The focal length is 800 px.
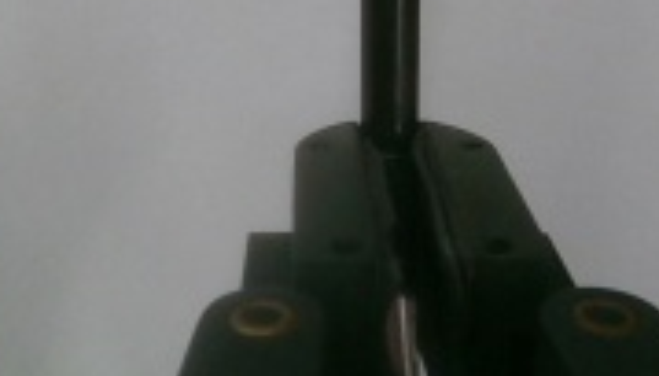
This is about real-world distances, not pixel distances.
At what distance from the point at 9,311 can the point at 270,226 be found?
0.202 ft

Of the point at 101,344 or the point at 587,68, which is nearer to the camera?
the point at 101,344

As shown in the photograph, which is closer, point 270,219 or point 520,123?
point 270,219

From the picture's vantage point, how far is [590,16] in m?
0.233

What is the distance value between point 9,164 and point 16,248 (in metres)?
0.020

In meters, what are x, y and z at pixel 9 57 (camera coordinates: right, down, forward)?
(-0.078, -0.032, 0.192)

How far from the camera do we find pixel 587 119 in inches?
8.75

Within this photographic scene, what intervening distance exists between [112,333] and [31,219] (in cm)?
3.2

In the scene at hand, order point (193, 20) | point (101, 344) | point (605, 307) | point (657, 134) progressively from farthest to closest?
point (657, 134)
point (193, 20)
point (101, 344)
point (605, 307)

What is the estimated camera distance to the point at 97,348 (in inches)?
6.96

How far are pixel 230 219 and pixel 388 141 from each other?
0.111 m

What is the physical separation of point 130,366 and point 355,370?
0.111 m

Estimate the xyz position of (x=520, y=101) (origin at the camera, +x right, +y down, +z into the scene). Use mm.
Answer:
(53, -24, 220)

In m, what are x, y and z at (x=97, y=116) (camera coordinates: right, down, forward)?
(-0.056, -0.018, 0.192)

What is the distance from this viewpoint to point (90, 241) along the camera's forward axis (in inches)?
7.21

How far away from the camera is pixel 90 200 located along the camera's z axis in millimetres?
186

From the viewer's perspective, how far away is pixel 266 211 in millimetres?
194

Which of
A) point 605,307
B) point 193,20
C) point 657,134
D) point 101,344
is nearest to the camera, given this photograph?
point 605,307

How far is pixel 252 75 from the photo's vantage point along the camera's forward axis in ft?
0.670

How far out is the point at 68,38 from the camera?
0.645ft

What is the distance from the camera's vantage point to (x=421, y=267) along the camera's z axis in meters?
0.086

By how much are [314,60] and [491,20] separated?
0.054 metres

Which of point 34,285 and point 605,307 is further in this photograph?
point 34,285
